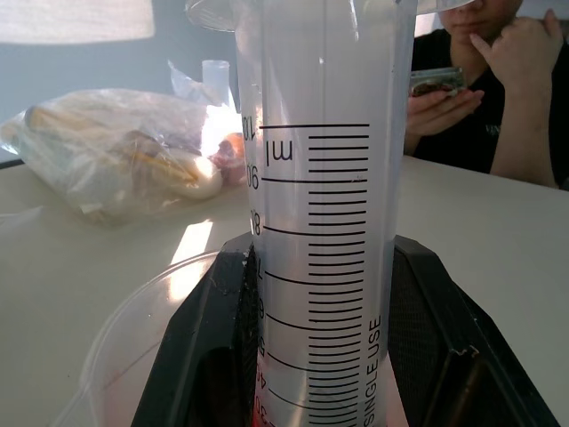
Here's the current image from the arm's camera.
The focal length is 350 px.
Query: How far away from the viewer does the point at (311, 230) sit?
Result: It's roughly 2.9 inches from the lens.
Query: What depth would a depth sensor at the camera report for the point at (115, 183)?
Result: Roughly 14.0 inches.
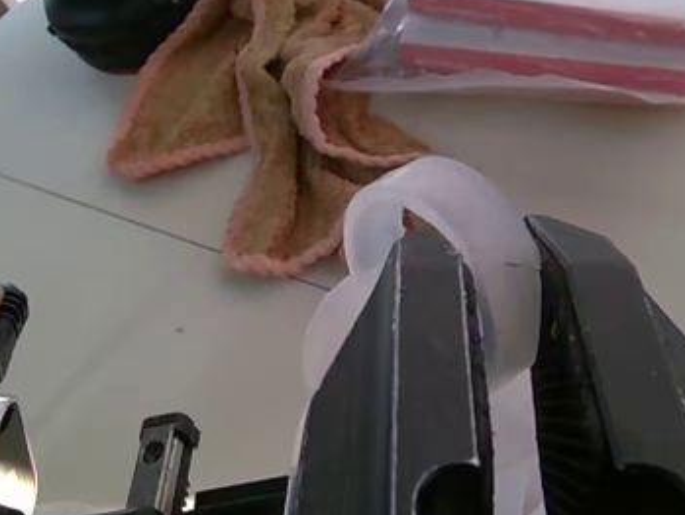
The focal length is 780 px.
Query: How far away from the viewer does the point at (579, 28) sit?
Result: It's roughly 15.3 inches from the lens.
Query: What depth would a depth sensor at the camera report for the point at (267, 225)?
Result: Roughly 16.4 inches.
